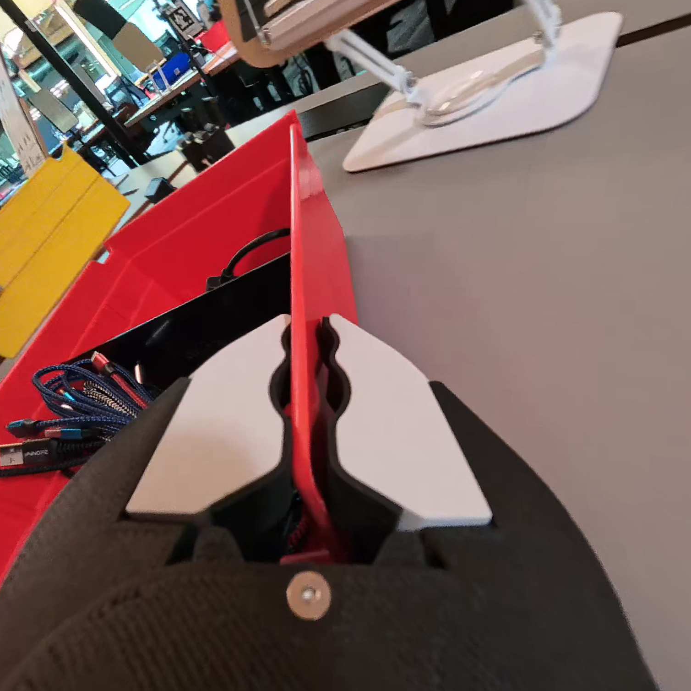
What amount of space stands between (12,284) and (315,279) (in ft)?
1.55

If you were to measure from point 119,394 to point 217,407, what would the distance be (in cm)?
15.8

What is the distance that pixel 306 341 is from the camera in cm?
11.3

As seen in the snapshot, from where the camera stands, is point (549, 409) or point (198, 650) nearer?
point (198, 650)

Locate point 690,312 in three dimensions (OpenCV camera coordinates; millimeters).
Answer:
(147, -14, 173)

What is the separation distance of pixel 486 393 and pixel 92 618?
178mm

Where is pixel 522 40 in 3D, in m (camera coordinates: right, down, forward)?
(0.180, -0.313, 0.393)

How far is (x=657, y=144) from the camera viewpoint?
23.5 cm

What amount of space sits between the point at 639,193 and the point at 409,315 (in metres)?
0.14

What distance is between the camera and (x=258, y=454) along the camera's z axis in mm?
74

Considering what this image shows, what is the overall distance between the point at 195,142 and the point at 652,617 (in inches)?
32.15

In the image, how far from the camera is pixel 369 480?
0.07m

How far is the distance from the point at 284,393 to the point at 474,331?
143 mm

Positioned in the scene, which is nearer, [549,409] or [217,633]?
[217,633]

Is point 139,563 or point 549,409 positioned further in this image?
point 549,409

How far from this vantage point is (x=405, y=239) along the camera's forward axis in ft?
0.96

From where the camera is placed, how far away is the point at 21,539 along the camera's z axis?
0.614ft

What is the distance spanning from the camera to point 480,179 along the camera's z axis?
293mm

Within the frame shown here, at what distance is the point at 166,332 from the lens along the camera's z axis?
23.7 centimetres

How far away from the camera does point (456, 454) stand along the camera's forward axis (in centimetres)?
7.9

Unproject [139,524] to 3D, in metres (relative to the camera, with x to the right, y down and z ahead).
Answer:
(-0.035, 0.030, 0.060)
